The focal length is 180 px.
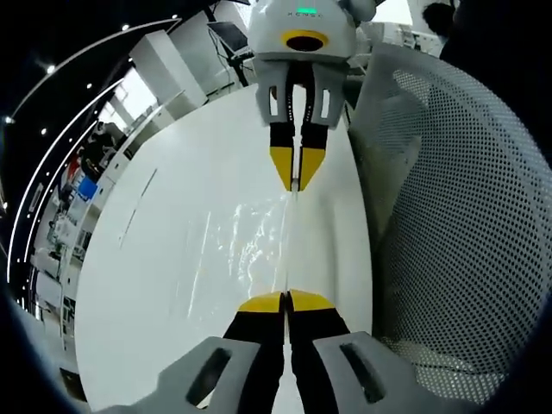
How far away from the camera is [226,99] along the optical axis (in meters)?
0.67

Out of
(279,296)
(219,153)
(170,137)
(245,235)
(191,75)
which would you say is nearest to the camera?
(279,296)

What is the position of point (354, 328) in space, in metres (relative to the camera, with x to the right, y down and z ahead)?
(0.071, 0.115, 0.139)

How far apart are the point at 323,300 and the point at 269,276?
0.12 metres

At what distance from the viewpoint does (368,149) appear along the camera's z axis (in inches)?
8.89

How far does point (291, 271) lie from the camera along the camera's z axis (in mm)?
195

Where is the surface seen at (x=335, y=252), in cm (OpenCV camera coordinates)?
(5.9, 4.7, 19.0)

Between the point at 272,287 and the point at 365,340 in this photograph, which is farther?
the point at 272,287

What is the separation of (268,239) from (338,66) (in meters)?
0.20

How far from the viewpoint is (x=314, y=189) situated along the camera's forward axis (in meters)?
0.25

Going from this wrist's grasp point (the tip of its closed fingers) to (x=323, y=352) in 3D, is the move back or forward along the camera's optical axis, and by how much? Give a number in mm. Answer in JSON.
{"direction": "back", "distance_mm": 75}

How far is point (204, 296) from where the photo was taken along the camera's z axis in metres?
0.21

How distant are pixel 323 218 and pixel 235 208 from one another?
13.7 cm

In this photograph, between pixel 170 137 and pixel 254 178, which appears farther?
pixel 170 137

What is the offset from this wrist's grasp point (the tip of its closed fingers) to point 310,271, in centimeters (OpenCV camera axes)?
(3.4, 1.7, 6.4)

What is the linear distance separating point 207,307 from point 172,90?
4.64m

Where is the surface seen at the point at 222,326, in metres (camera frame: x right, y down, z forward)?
(-0.071, 0.142, 0.180)

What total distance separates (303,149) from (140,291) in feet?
1.25

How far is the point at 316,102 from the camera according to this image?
13.7cm

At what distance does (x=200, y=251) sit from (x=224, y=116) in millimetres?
466

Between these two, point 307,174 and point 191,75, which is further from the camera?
point 191,75

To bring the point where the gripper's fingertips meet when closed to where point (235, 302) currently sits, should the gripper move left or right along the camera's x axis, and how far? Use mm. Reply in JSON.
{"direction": "left", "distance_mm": 53}

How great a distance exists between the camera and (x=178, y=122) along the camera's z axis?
81.3 centimetres

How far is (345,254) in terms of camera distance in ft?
0.60

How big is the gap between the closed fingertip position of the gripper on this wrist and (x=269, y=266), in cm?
8.4

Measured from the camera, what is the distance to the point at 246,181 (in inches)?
11.90

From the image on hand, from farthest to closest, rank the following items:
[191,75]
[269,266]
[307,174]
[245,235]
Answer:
[191,75] → [245,235] → [269,266] → [307,174]
